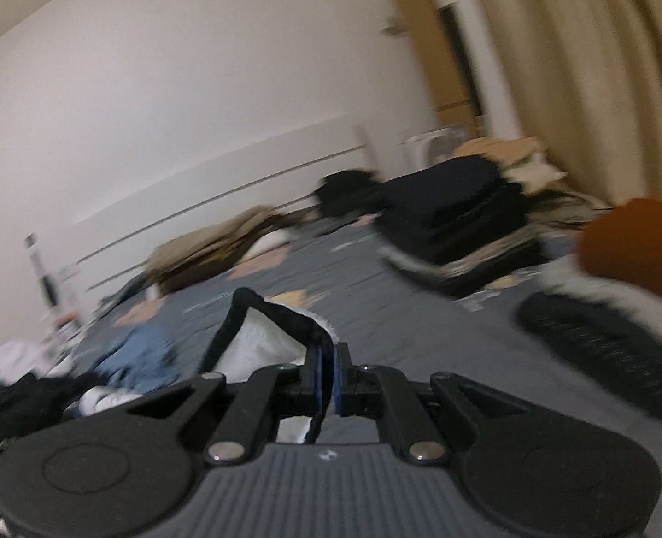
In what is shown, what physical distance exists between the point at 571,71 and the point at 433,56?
872 millimetres

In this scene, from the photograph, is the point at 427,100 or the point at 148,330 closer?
the point at 148,330

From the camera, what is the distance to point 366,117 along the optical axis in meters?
1.79

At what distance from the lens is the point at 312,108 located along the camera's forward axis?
1.71 metres

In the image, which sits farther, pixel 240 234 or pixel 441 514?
pixel 240 234

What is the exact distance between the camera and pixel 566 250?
0.61 meters

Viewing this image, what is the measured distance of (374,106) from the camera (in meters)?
1.79

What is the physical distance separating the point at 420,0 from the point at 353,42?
1.574ft

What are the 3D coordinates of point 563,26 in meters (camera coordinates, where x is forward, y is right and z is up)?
(0.811, 0.875, 0.909)

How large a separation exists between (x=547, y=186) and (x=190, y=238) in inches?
60.66

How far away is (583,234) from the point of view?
0.34 m

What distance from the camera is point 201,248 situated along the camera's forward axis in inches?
54.55

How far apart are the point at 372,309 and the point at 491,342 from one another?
28.3cm

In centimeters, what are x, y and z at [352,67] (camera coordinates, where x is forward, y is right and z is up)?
(171.2, 12.6, 114.9)

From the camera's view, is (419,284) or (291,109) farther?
(291,109)

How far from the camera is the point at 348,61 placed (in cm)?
170.0

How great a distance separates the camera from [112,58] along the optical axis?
135.1cm

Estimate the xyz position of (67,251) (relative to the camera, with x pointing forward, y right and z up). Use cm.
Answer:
(151.6, -148.2, 9.9)

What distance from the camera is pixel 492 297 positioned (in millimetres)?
561

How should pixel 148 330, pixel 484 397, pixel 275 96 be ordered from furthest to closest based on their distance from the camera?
pixel 275 96 → pixel 148 330 → pixel 484 397

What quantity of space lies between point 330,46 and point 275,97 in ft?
1.51

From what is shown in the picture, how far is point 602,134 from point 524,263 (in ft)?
2.78

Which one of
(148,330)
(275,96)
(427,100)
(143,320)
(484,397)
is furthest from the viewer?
(427,100)
